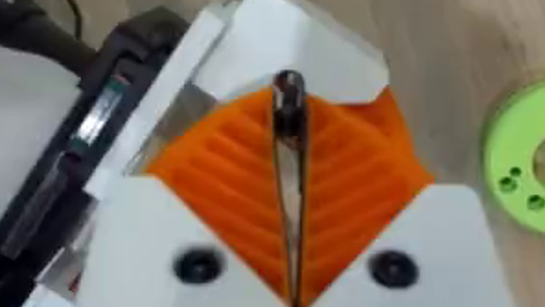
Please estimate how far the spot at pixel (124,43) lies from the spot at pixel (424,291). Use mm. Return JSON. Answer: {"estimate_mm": 123}
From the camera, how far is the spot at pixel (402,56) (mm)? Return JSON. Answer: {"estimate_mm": 384}
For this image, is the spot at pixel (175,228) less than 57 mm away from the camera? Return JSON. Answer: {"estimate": false}
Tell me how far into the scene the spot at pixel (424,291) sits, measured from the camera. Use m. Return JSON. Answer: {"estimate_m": 0.119}
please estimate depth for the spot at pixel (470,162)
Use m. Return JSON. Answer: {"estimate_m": 0.399}
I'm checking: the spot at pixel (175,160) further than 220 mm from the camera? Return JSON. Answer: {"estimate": false}
